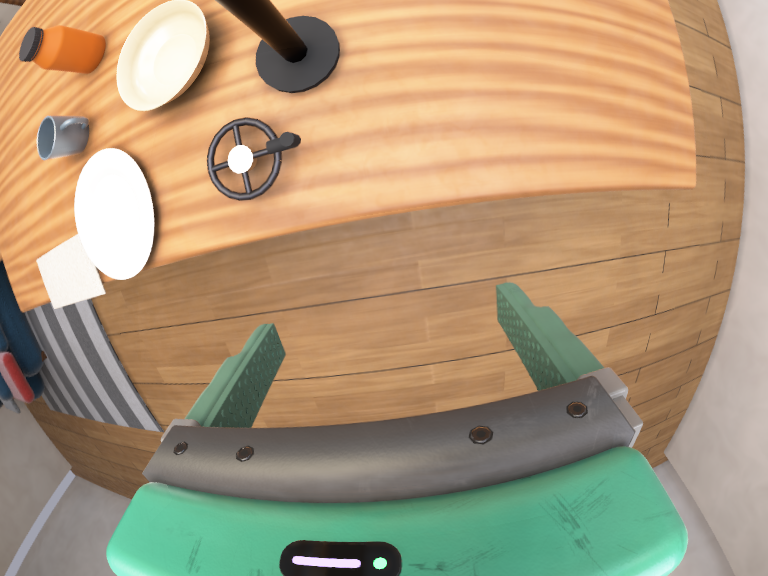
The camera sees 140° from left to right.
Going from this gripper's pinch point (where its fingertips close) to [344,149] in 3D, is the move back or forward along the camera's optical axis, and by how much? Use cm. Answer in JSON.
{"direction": "forward", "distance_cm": 26.0}

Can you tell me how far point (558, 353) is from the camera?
87 mm

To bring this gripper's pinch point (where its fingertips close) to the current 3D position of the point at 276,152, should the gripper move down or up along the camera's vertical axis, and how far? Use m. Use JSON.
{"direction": "up", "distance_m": 0.187}

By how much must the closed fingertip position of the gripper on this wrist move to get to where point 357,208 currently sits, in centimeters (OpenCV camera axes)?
(-3.9, -13.2, 29.3)

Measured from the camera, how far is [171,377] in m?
1.56

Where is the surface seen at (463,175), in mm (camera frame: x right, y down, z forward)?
(114, -162, 422)

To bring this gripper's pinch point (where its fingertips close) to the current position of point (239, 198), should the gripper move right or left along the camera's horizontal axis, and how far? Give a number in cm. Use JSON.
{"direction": "left", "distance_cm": 20.6}

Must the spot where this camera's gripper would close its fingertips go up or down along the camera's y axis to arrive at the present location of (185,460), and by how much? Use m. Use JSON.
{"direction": "down", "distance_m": 0.024}

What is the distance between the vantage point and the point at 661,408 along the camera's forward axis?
1.67m

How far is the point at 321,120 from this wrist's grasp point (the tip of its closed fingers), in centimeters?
36.2

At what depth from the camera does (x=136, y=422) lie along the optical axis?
5.793 ft

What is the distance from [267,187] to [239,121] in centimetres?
10.6

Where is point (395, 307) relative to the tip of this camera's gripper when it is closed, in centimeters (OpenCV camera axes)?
(4.9, 6.7, 118.8)

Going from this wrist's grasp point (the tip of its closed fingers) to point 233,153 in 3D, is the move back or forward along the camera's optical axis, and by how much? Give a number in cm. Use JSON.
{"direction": "forward", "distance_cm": 22.2}

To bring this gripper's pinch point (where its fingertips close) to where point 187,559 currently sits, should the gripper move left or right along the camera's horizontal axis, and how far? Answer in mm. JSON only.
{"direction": "left", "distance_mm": 35}

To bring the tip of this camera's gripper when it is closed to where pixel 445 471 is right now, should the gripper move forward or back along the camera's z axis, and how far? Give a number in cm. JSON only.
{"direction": "back", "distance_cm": 10.4}

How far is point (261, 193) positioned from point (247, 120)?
0.11 meters

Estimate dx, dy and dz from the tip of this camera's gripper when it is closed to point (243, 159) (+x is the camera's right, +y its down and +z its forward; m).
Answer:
(-0.194, -0.194, 0.226)

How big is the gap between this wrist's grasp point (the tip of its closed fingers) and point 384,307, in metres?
1.19

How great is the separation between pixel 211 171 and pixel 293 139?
0.528 ft
